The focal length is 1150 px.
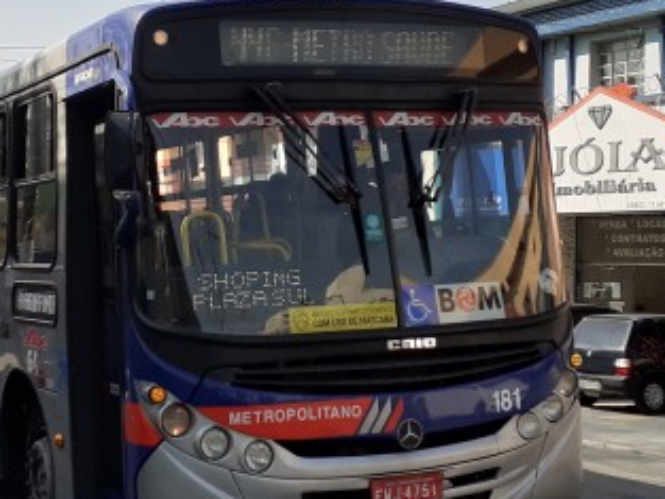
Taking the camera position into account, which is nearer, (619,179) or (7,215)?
(7,215)

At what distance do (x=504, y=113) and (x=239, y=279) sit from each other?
183 centimetres

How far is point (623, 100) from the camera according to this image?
23.1 metres

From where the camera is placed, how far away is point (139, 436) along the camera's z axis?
18.1ft

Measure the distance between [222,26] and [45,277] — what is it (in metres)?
1.94

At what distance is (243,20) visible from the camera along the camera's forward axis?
5922 mm

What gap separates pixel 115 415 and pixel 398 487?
1.72 meters

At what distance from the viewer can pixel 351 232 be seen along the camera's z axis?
5735 mm

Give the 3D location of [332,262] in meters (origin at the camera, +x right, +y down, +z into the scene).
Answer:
(0.00, 0.06, 5.69)

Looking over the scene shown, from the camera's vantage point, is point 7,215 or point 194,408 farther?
point 7,215

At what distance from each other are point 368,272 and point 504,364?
0.89 m

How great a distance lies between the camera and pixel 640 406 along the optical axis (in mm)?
18779

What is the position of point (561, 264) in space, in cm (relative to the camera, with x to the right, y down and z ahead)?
(126, 8, 648)

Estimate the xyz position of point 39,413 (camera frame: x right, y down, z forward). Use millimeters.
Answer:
(-1866, 1041, 7207)

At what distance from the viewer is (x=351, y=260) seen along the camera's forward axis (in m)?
5.72

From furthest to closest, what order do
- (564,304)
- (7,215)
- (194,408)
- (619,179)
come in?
1. (619,179)
2. (7,215)
3. (564,304)
4. (194,408)

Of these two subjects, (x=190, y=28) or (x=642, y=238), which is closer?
(x=190, y=28)

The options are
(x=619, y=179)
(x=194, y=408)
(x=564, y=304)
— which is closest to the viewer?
(x=194, y=408)

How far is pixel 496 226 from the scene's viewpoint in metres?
6.14

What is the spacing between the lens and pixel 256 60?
587 centimetres

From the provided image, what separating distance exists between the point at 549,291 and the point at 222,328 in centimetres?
187

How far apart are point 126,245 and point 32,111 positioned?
2.02 metres

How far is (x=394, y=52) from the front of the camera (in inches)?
241
